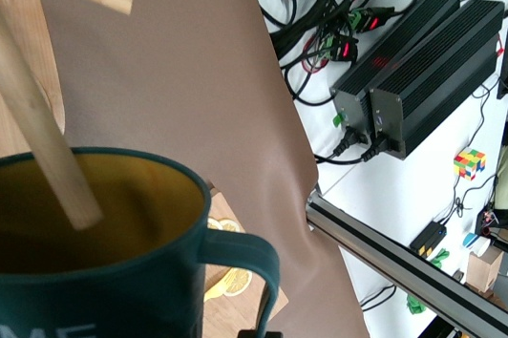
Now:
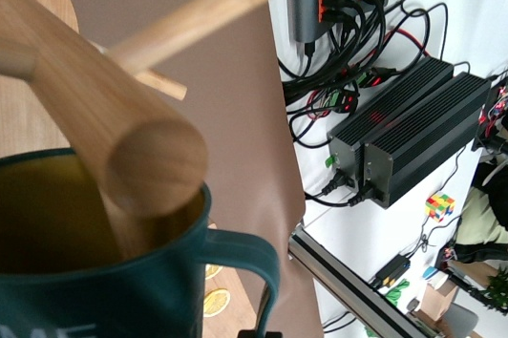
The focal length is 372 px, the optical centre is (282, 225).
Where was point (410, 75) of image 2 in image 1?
[411, 14]
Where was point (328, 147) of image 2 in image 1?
[333, 103]
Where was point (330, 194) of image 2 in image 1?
[343, 154]
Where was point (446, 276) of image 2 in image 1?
[488, 241]
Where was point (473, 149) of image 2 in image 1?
[498, 96]
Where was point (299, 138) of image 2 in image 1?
[298, 95]
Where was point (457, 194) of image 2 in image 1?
[488, 147]
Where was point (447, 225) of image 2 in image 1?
[482, 186]
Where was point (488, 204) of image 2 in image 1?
out of view
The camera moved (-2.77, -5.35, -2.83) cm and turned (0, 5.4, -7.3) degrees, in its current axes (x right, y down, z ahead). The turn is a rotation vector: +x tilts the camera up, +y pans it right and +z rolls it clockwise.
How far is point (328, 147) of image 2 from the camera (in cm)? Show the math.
Same point in image 1: (333, 103)
Lens distortion: small
With the camera's turn undone = (333, 103) rotated by (0, -5.4, 7.3) degrees = (313, 109)
Disparity in y = 109 - 147 = -38 px
Pixels from centre = 109 - 225 = -116 px
Depth = (focal length × move down - pixels from centre × move ahead) / disparity = (372 × (-5.35) - (-116) × (-2.83)) / (-38) = (-1990.2 - 328.28) / (-38) = -2318.48 / (-38) = 61.0 cm
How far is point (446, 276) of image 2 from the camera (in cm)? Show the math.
Same point in image 1: (488, 241)
Lens distortion: small
With the camera's turn undone = (488, 241) rotated by (0, -5.4, 7.3) degrees = (441, 263)
Disparity in y = 263 - 276 = -13 px
Pixels from centre = 263 - 225 = 38 px
Depth = (focal length × move down - pixels from centre × move ahead) / disparity = (372 × (-5.35) - 38 × (-2.83)) / (-13) = (-1990.2 - (-107.54)) / (-13) = -1882.66 / (-13) = 144.8 cm
